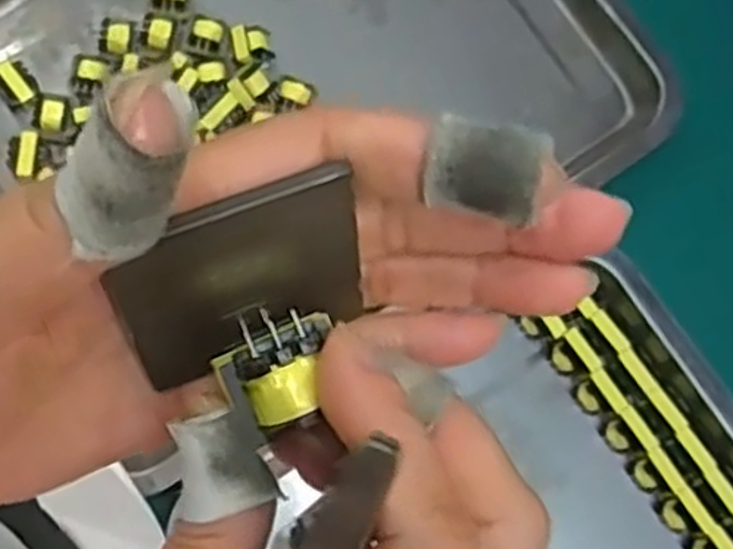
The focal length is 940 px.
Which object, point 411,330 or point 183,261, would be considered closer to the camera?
point 183,261

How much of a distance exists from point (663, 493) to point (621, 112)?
0.705 ft

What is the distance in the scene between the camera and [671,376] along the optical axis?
528 mm

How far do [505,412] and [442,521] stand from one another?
37.1cm

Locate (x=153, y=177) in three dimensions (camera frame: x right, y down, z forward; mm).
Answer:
(-31, -14, 135)

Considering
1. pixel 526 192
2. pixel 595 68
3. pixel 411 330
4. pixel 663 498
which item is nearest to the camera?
pixel 526 192

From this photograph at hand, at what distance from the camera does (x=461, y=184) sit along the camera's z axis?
167mm

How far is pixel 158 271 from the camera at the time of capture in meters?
0.177

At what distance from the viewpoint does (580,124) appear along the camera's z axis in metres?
0.548

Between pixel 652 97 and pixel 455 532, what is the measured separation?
0.436m

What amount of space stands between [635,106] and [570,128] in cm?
3.8

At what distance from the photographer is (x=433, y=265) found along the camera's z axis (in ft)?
0.659

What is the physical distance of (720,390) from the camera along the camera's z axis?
52.1 cm

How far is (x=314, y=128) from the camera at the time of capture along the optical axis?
171mm

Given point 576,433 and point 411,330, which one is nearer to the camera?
point 411,330

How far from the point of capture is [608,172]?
0.540 metres

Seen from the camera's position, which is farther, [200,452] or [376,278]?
[376,278]

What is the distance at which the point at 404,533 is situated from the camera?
0.153 metres

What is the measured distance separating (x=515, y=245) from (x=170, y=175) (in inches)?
3.12

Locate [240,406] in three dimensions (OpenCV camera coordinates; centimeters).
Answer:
(-2.4, 2.6, 18.1)

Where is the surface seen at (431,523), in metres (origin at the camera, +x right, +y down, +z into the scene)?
(0.010, 0.040, 0.154)

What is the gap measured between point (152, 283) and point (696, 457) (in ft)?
1.306

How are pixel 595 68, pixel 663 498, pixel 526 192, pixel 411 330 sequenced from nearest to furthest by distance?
pixel 526 192
pixel 411 330
pixel 663 498
pixel 595 68
